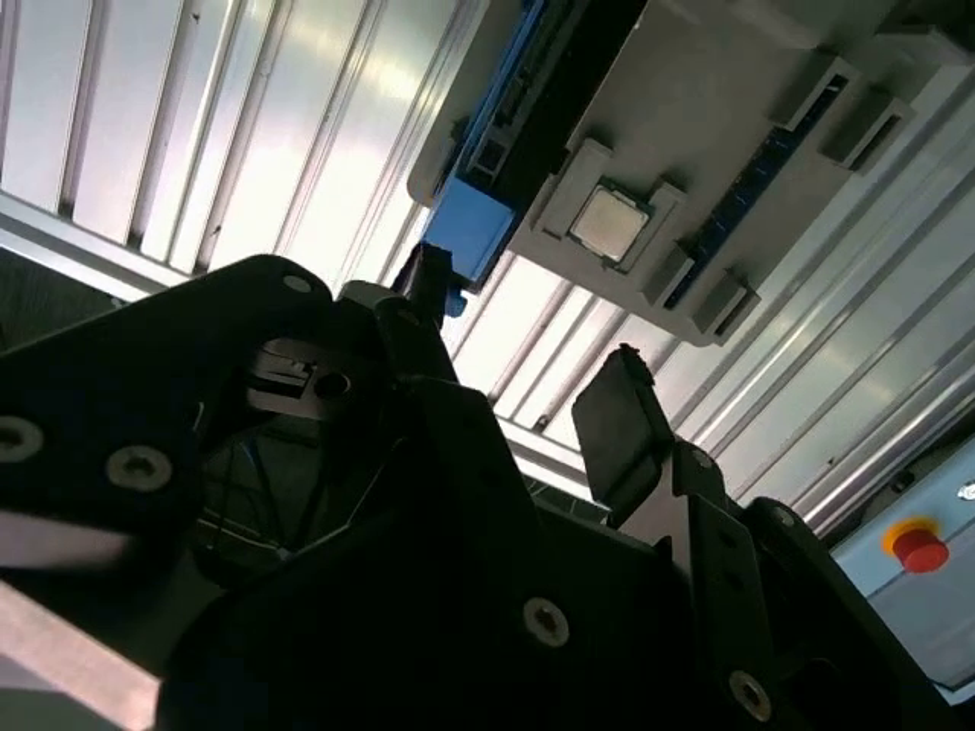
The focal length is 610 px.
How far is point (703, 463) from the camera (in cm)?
11.9
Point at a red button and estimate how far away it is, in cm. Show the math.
Position in the image: (922, 555)
Edges: (909, 532), (934, 570)
Apparent span = √((934 − 909)² + (570 − 532)²) = 45 px
Physical span ≈ 2.9 cm
Distance = focal length × physical span ÷ apparent span = 610 × 2.9 ÷ 45 = 39.3 cm
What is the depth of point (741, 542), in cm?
9.3
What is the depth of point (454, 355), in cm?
39.2
